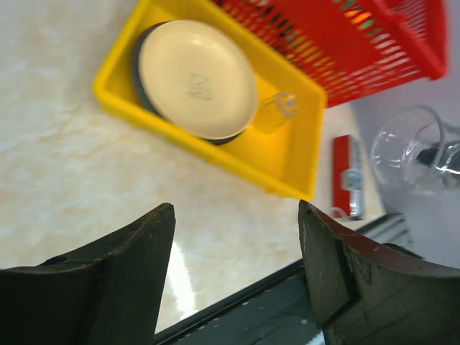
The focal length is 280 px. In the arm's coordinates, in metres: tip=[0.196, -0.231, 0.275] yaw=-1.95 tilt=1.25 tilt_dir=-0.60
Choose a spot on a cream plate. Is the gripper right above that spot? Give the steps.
Cream plate: pixel (197, 75)
Going straight down, the gripper lands at: (124, 240)
Error right in the picture ≈ 0.076 m
Error up in the picture ≈ 0.264 m
Picture right, in the arm's axes = (cos(yaw), sin(yaw)) = (cos(-1.95), sin(-1.95)) = (-0.370, -0.929)
Picture up, in the arm's axes = (-sin(yaw), cos(yaw)) = (0.929, -0.370)
Move = error right × picture right + error up × picture up = 0.076 × (-0.370, -0.929) + 0.264 × (0.929, -0.370) = (0.217, -0.168) m
New position = tip + move = (0.196, -0.231) + (0.217, -0.168) = (0.413, -0.399) m
Distance to move = √(0.217² + (-0.168)²) = 0.274 m
Lined up (within 0.02 m)? 0.274 ≥ 0.02, so no
